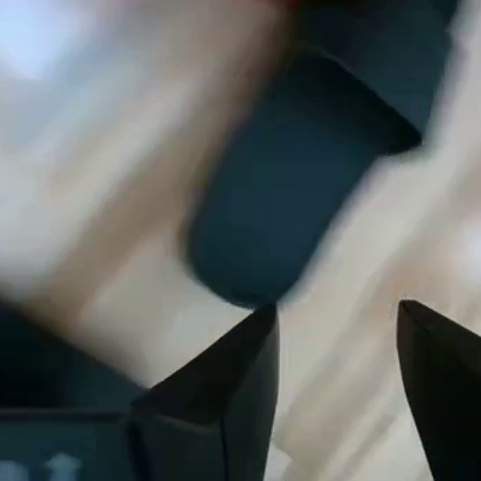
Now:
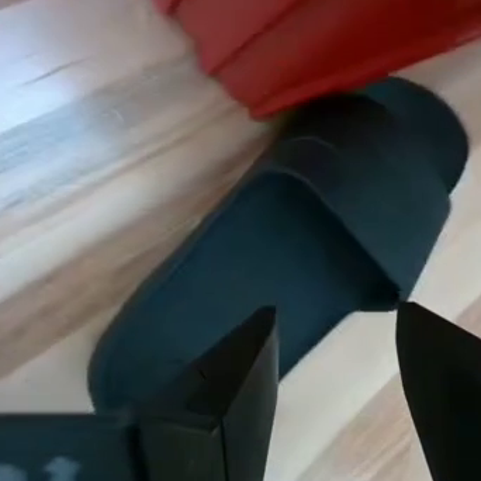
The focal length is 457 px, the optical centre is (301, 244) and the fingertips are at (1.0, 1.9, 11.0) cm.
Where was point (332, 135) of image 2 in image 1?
[352, 5]
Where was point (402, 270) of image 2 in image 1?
[418, 113]
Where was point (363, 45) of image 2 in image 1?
out of view
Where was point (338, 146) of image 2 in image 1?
[359, 17]
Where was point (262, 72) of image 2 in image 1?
out of view
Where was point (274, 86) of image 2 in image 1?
out of view
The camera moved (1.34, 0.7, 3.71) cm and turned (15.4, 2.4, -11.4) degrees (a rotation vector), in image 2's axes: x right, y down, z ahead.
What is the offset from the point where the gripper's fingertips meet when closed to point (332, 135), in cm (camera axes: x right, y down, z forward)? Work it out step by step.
Same point in image 1: (352, 5)
Lens distortion: too large to triangulate
Estimated depth: about 21.5 cm
Right of the camera = (x - centre x) * depth / focal length = (332 - 301) * 21.5 / 457 = 1.5 cm
Down from the camera = (y - centre y) * depth / focal length = (135 - 244) * 21.5 / 457 = -5.1 cm
Offset = (right, down, depth) - fingertips = (1.5, -5.1, 21.5) - (1.0, 1.9, 11.0) = (0.5, -7.0, 10.5) cm
Would closing now pinch that exact spot? no
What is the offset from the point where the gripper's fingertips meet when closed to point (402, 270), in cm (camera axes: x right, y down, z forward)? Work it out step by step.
Same point in image 1: (418, 113)
Lens distortion: too large to triangulate
Estimated depth: about 22.0 cm
Right of the camera = (x - centre x) * depth / focal length = (402 - 301) * 22.0 / 457 = 4.9 cm
Down from the camera = (y - centre y) * depth / focal length = (270 - 244) * 22.0 / 457 = 1.3 cm
Offset = (right, down, depth) - fingertips = (4.9, 1.3, 22.0) - (1.0, 1.9, 11.0) = (3.9, -0.6, 11.0) cm
Would closing now pinch that exact spot? no
